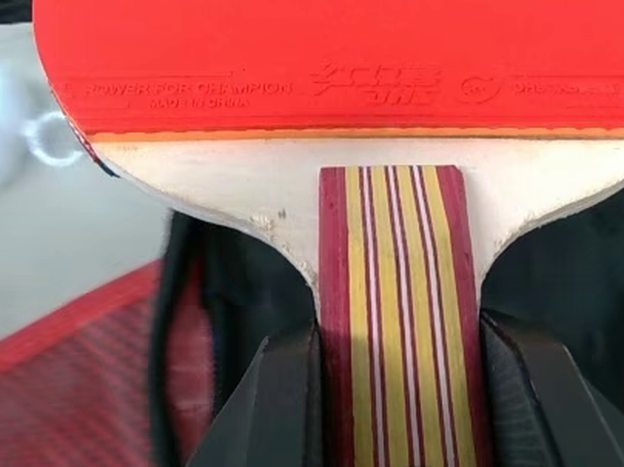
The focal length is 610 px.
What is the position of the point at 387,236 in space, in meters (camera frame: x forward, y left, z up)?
(0.095, -0.012, -0.001)

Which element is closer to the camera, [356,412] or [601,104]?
[356,412]

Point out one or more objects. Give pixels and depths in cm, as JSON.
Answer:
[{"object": "table tennis paddle", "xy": [376, 20], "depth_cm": 12.1}]

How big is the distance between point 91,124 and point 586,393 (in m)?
0.10

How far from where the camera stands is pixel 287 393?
6.8 cm

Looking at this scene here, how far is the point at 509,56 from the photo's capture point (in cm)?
11.8

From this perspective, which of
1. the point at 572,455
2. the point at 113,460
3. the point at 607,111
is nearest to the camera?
the point at 572,455

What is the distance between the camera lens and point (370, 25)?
120 millimetres

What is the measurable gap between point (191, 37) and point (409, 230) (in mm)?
58

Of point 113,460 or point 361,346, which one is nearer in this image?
point 361,346

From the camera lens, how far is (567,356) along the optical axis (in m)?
0.07

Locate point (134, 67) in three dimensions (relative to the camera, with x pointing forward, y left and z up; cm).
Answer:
(11.8, 3.3, 3.1)

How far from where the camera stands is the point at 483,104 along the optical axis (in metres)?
0.11

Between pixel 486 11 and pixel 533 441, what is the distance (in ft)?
0.29

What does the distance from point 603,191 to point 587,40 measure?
32mm

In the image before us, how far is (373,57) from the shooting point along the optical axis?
11.8cm

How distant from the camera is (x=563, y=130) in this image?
0.371 ft

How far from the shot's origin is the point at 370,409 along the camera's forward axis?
7.7 centimetres
